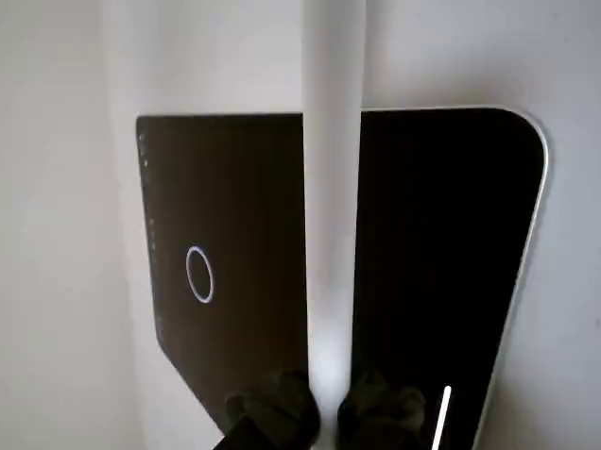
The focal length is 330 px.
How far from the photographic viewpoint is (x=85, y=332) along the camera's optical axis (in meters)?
0.34

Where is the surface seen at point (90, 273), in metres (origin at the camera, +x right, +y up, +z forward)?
(-0.230, -0.052, 0.340)

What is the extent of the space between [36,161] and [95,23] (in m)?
0.14

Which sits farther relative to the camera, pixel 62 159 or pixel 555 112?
pixel 62 159

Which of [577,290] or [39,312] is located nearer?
[577,290]

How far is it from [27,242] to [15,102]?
0.13 meters

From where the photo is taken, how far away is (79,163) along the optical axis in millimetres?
321

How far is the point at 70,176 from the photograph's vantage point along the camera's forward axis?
0.32 metres

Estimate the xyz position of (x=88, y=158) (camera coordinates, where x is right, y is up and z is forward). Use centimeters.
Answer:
(-21.7, 6.8, 32.5)

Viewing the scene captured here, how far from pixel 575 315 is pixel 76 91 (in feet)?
1.29

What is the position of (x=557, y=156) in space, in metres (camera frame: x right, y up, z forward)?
(0.058, 0.015, 0.080)

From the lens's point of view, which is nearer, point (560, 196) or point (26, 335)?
point (560, 196)

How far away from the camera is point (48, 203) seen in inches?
12.10

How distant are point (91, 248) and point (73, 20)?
0.721 ft

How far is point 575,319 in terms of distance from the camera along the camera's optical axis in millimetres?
82

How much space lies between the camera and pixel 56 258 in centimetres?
31.8

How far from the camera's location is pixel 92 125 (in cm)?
32.3

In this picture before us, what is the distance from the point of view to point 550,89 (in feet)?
0.26

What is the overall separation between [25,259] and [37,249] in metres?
0.01

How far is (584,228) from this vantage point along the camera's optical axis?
3.07 inches
